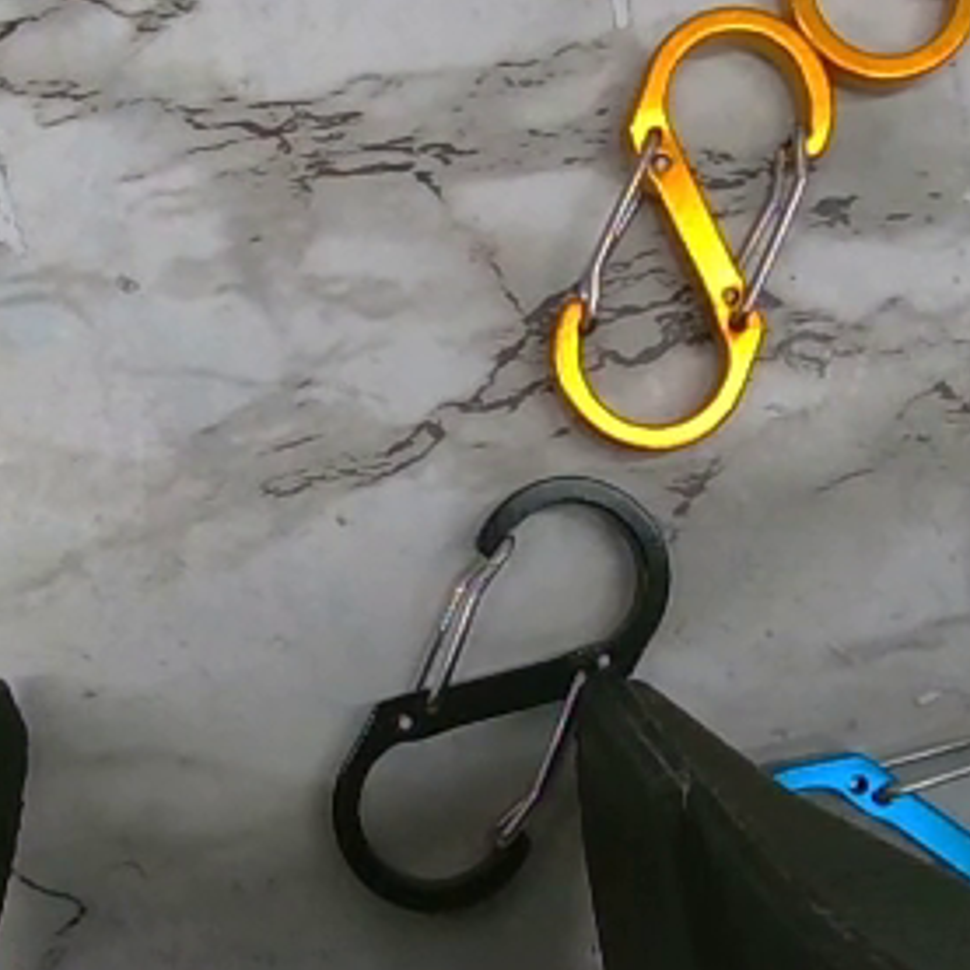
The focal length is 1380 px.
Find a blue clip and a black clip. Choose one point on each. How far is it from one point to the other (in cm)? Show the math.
Blue clip: at (870, 782), depth ≈ 15.0 cm
Black clip: at (442, 705), depth ≈ 15.4 cm
Offset across the image ≈ 4.7 cm
Depth offset = 15.4 - 15.0 = 0.4 cm
Distance = √(offset across the image² + depth offset²) = √(4.7² + 0.4²) = 4.7 cm
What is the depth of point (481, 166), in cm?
15.6
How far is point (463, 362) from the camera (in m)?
0.155
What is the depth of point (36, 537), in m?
0.153
